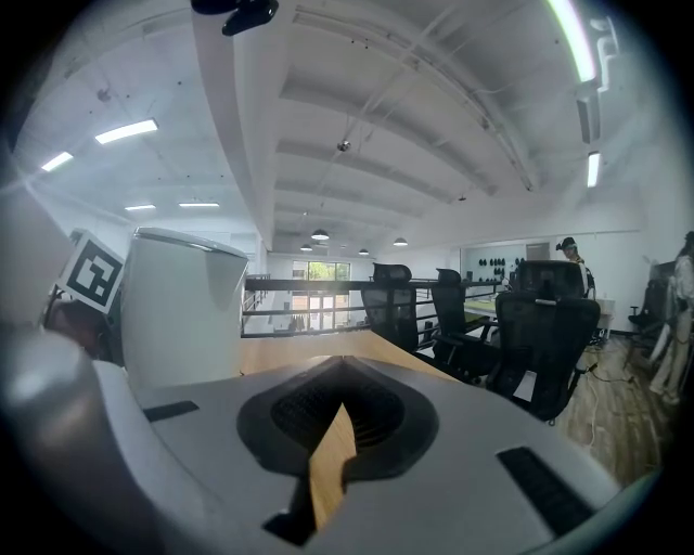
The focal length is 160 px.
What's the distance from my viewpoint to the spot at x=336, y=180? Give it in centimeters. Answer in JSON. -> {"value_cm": 415.4}
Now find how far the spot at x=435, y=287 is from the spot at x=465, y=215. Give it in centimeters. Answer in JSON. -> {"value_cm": 471.3}
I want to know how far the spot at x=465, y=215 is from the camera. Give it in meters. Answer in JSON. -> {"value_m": 4.384}
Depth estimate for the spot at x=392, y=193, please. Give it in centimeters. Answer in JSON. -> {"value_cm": 468.9}
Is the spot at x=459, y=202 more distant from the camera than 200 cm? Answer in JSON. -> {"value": true}
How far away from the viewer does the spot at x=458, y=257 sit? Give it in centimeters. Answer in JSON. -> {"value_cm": 485.4}
